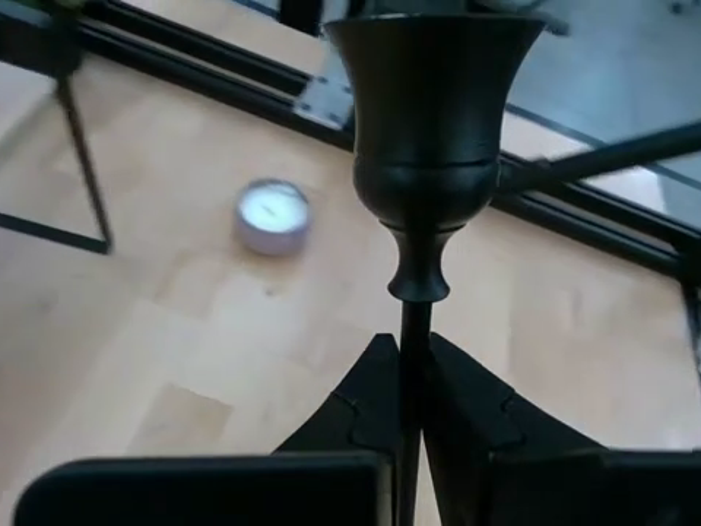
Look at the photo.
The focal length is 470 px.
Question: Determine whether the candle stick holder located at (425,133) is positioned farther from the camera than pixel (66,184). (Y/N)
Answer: N.

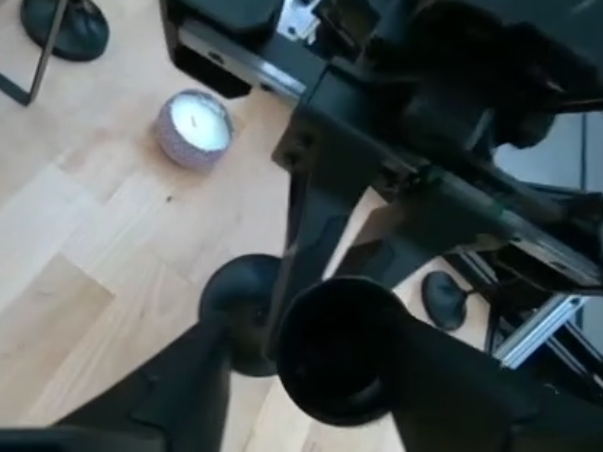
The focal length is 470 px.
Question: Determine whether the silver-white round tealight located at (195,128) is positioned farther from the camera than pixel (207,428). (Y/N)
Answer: Y.

